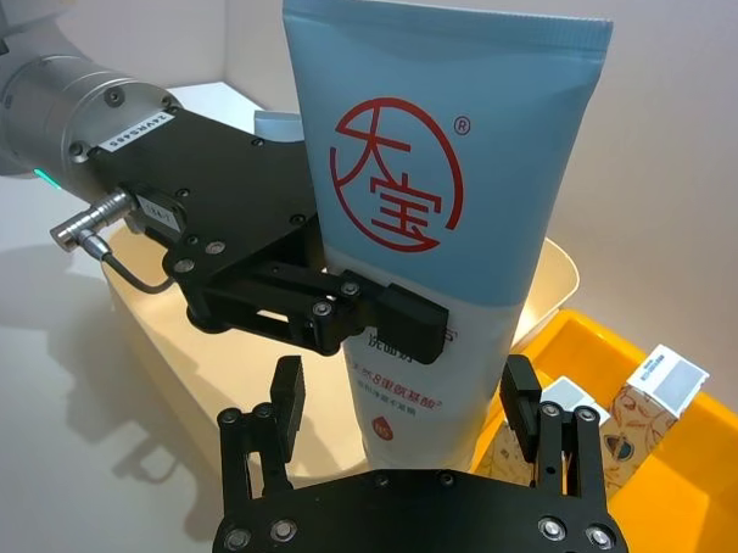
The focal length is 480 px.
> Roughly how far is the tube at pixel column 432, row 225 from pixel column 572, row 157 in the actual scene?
around 385mm
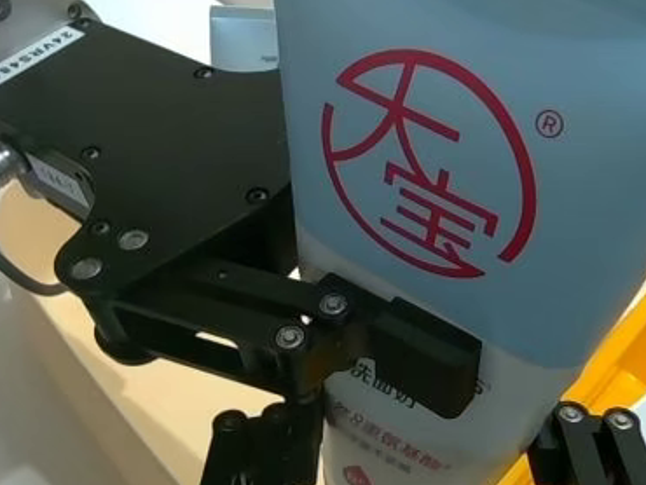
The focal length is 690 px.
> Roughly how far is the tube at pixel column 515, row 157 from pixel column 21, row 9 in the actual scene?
around 144mm
